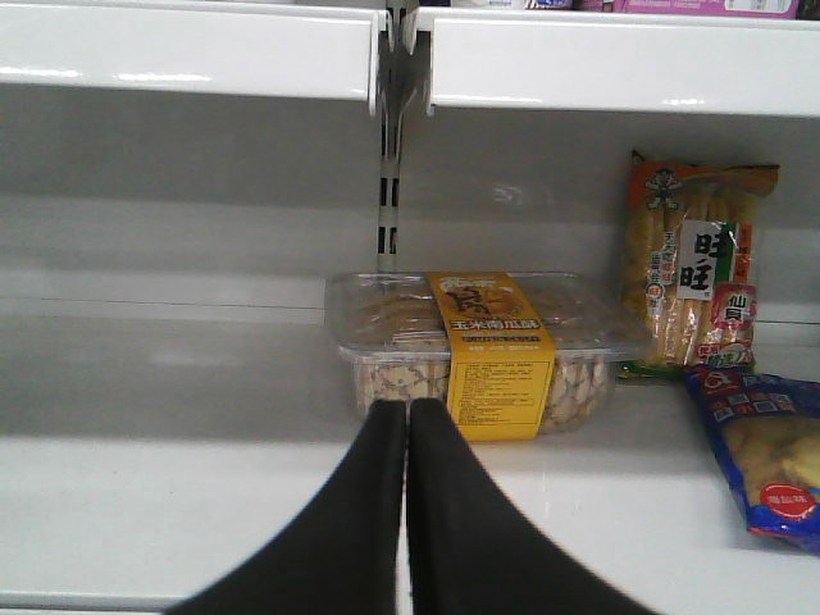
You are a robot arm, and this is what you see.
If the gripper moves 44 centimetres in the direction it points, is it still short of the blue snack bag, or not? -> no
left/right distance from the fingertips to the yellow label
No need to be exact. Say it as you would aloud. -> right by seven centimetres
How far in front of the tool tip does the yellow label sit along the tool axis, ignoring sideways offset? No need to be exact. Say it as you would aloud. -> twenty-eight centimetres
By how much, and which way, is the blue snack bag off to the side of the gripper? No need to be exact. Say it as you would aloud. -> right by twenty-six centimetres
